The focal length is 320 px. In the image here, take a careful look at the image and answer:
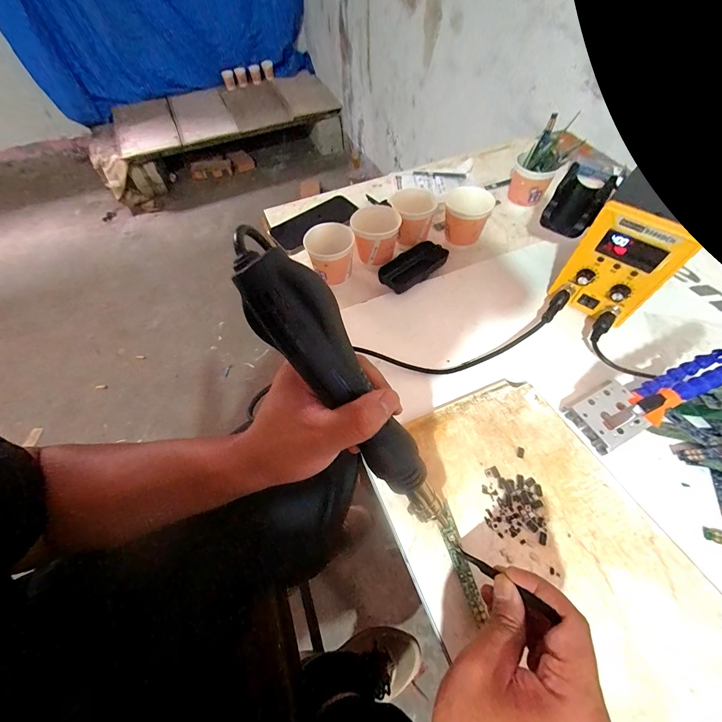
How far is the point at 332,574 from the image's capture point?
0.847m

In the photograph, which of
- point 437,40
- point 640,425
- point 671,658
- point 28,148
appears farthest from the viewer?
point 28,148

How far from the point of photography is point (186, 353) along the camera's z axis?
4.001ft

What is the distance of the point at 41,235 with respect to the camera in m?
1.680

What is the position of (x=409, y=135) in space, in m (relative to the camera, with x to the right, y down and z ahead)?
(0.197, -0.915, 1.309)

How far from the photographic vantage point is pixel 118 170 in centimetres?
167.4

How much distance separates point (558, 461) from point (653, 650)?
0.476 ft

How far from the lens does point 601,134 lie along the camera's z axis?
2.258 feet

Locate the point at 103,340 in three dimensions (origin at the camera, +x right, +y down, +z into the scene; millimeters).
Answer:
(-1018, -83, 1274)

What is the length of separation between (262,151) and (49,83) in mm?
1022

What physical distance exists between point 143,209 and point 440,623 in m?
2.204

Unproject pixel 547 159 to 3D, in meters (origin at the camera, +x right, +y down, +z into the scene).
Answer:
(0.283, -0.305, 0.488)

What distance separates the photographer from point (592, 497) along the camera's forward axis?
306 millimetres

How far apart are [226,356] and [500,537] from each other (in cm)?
116.3

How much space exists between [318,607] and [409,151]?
1605mm

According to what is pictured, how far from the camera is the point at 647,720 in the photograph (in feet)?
0.749

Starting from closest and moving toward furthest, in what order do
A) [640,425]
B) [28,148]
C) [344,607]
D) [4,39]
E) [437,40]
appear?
[640,425] → [344,607] → [437,40] → [4,39] → [28,148]

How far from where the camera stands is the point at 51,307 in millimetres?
1374

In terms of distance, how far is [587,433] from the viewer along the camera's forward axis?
1.105 feet

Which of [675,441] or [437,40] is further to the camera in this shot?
[437,40]

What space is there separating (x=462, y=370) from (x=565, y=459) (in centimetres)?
13.7

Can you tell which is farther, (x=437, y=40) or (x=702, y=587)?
(x=437, y=40)
